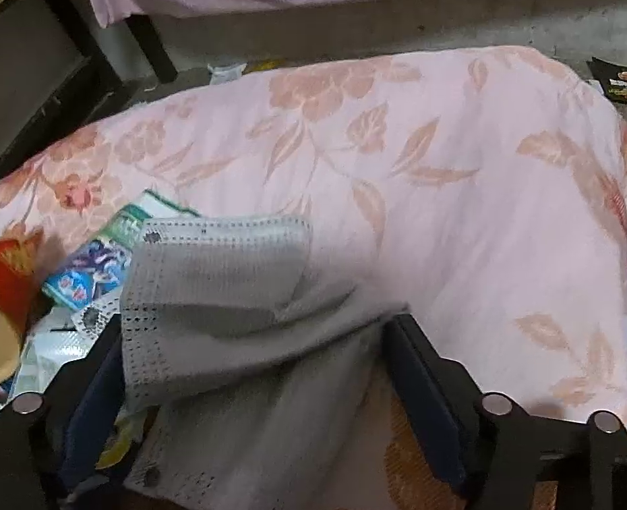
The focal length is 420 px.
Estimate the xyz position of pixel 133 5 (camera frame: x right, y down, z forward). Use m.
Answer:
(-0.469, -0.666, 0.886)

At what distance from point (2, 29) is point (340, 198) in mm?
1330

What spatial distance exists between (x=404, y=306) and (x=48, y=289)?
0.14m

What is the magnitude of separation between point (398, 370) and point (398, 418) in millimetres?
15

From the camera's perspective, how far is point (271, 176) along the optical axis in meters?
0.17

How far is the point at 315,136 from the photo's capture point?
172 millimetres

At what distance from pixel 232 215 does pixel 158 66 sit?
122.6 centimetres

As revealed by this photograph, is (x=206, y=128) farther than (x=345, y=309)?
Yes

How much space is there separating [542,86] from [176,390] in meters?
0.19

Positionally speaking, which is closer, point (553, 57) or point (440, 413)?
point (440, 413)

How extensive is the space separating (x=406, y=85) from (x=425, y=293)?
9.5cm

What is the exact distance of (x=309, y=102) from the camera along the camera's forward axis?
0.595ft

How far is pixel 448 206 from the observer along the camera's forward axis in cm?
13.7

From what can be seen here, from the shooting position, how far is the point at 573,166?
0.13 m

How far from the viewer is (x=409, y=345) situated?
9.8 cm

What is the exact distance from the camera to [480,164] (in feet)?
0.46

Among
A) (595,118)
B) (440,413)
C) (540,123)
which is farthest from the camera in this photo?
(595,118)

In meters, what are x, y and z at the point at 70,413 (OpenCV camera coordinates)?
(-0.046, 0.033, 0.067)

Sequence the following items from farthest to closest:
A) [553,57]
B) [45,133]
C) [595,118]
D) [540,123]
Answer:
1. [45,133]
2. [553,57]
3. [595,118]
4. [540,123]

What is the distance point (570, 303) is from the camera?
0.10m

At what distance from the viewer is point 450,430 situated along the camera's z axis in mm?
75

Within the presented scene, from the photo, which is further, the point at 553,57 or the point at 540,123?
the point at 553,57

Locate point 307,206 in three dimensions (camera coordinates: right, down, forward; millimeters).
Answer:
(-2, -19, 160)
